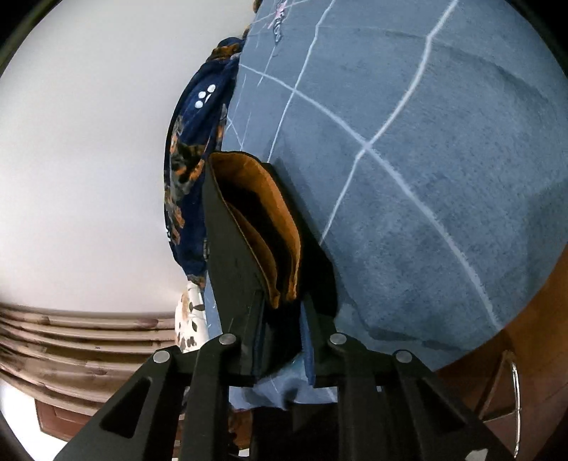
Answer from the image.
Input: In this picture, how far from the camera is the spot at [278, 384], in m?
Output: 0.193 m.
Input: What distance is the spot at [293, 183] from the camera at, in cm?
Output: 17.3 cm.
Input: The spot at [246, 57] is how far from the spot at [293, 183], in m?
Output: 0.378 m.
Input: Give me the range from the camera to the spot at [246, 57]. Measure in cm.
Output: 32.9 cm.
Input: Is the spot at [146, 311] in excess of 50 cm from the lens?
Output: Yes.
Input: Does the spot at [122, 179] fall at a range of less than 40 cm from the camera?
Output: No.
